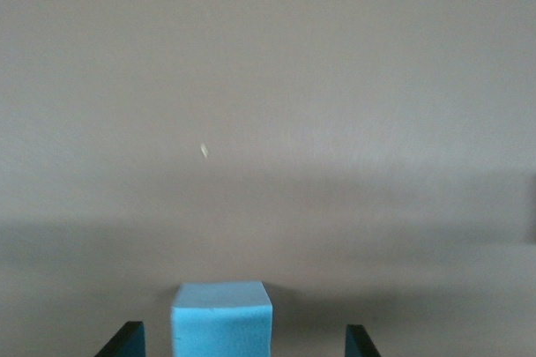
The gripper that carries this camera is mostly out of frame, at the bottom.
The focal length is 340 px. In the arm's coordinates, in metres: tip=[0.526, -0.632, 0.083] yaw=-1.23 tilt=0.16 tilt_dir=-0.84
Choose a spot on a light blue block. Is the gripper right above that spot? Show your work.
Light blue block: at (220, 321)
Spot straight below the gripper: (241, 324)
Error right in the picture ~ -0.012 m
Error up in the picture ~ 0.003 m
Picture right, in the arm's axes = (cos(yaw), sin(yaw)) = (cos(-1.23), sin(-1.23)) = (0.334, -0.942)
Picture up, in the arm's axes = (-sin(yaw), cos(yaw)) = (0.942, 0.334)
Move = error right * picture right + error up * picture up = -0.012 * (0.334, -0.942) + 0.003 * (0.942, 0.334) = (-0.001, 0.012) m
New position = tip + move = (0.526, -0.632) + (-0.001, 0.012) = (0.525, -0.620) m
Distance to move = sqrt((-0.001)**2 + 0.012**2) = 0.012 m
Lined up (within 0.02 m)? 0.012 < 0.02, so yes
